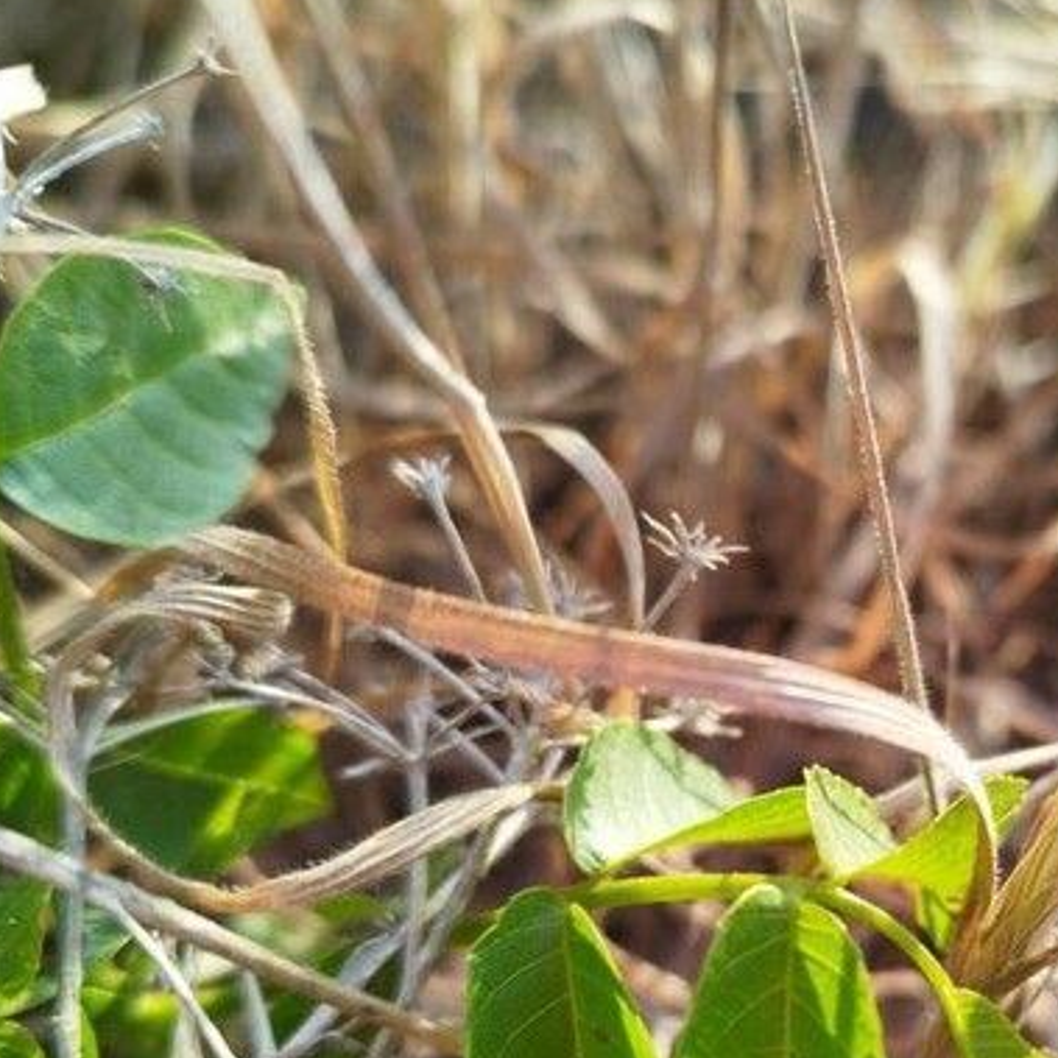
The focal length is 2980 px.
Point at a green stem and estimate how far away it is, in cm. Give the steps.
Position in the image: (897, 942)
Endpoints: (824, 889), (956, 992)
Apparent span = √((956 − 824)² + (992 − 889)²) = 167 px
Real span ≈ 1.2 cm
Distance from the camera = focal length × real span ÷ apparent span = 2980 × 1.2 ÷ 167 = 21.4 cm
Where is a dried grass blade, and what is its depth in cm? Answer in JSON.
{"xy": [858, 372], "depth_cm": 22.6}
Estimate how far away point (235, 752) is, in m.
0.241
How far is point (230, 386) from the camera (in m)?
0.227
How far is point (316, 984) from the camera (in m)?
0.230
